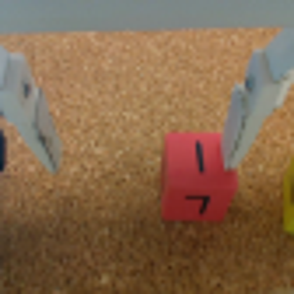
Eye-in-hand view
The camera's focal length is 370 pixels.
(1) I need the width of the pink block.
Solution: ~34 millimetres
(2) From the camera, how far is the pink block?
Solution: ~169 millimetres
